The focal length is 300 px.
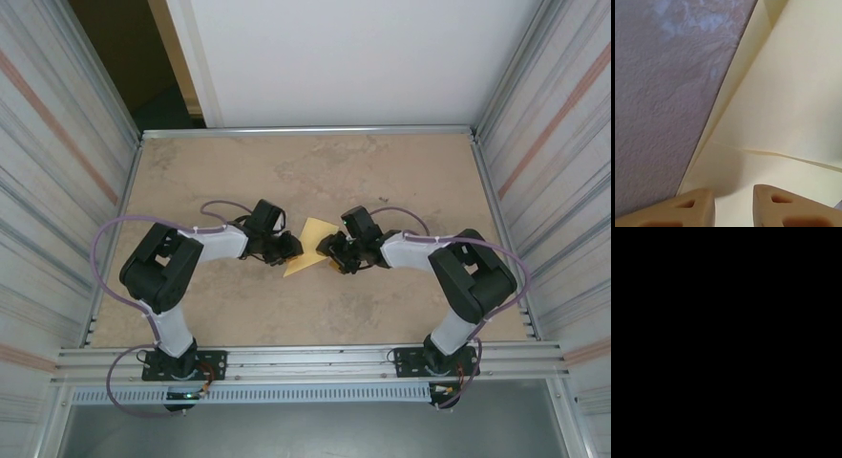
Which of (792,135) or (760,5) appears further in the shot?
(792,135)

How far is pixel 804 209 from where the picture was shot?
2.99 inches

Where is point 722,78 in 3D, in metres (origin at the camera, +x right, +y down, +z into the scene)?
(-0.002, -0.010, 0.082)

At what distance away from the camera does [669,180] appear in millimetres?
83

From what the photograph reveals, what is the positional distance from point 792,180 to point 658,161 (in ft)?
0.202

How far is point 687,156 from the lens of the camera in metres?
0.084

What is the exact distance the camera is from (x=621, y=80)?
64 millimetres

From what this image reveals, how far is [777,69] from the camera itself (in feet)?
0.301

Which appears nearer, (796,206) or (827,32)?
(796,206)

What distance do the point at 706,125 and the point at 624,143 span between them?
2.3 centimetres

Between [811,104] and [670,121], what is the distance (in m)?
0.057

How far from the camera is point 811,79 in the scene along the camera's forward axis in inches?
4.11

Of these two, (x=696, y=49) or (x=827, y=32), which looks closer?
(x=696, y=49)

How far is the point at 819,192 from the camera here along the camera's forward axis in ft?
0.455

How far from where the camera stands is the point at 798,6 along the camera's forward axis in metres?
0.088

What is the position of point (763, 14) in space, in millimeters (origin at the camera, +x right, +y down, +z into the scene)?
(10, -28, 82)

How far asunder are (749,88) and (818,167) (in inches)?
2.42

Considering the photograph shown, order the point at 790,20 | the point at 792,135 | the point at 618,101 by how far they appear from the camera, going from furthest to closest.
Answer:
the point at 792,135 → the point at 790,20 → the point at 618,101

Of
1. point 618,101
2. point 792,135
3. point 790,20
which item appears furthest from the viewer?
point 792,135

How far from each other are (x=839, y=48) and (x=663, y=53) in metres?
0.070

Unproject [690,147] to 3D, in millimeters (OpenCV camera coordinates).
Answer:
(-11, 9, 83)

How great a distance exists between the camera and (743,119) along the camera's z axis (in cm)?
9.1

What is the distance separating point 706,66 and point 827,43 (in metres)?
0.049
